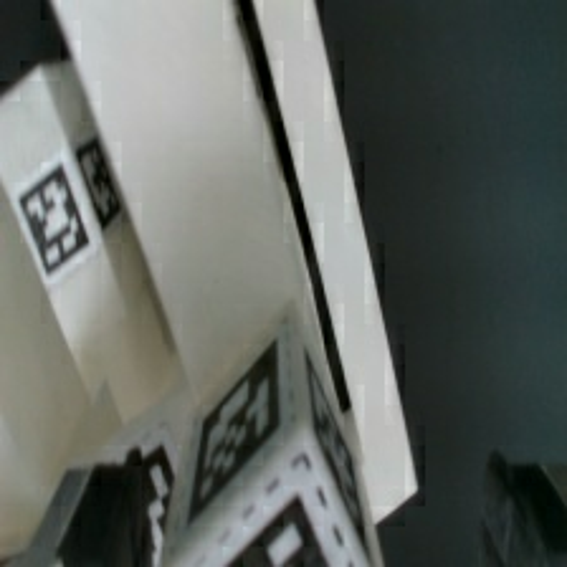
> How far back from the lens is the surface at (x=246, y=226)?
0.088 m.
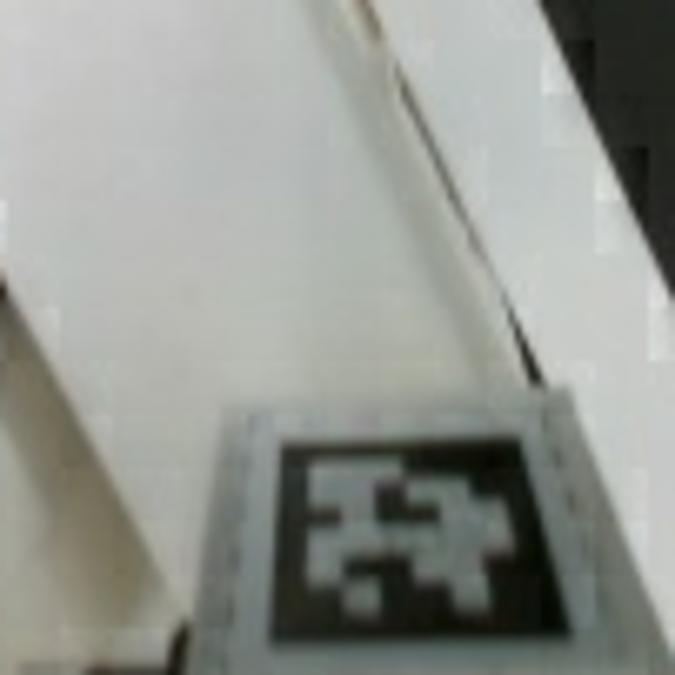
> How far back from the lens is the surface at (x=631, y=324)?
0.169 m.
